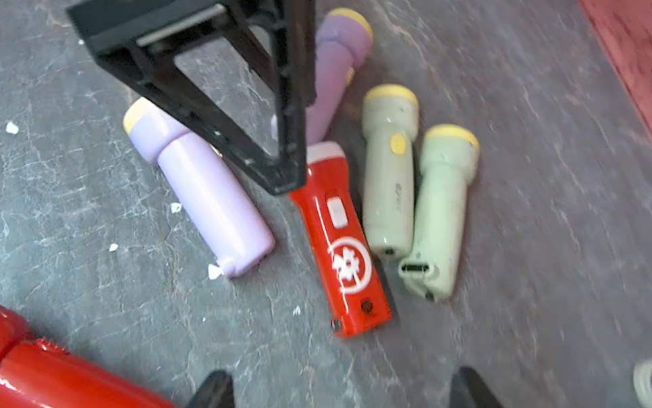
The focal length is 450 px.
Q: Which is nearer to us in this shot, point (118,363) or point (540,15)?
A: Point (118,363)
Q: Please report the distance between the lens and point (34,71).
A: 12.5 in
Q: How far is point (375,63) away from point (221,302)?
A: 9.7 in
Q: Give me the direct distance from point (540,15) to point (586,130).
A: 6.0 in
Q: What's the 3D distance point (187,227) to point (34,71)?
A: 6.1 in
